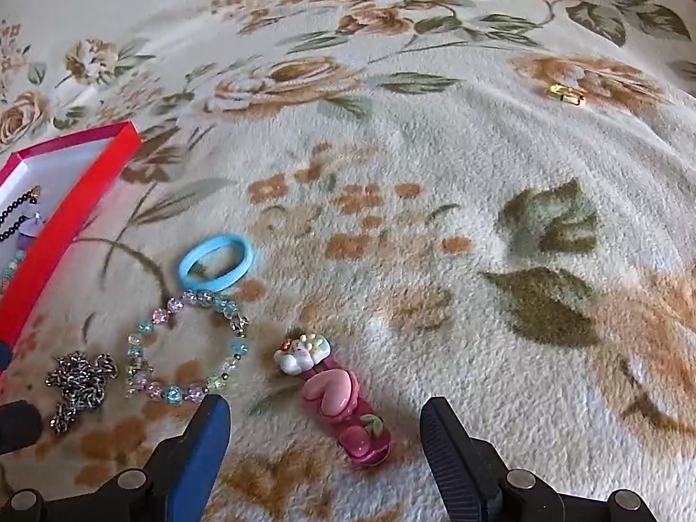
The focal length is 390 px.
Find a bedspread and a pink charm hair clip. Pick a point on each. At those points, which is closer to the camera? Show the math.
Bedspread: at (332, 50), depth ≈ 32.8 cm
Pink charm hair clip: at (361, 434), depth ≈ 11.8 cm
Comparison: 11.8 < 32.8
Answer: pink charm hair clip
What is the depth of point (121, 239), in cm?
24.4
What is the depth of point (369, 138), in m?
0.232
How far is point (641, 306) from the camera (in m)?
0.127
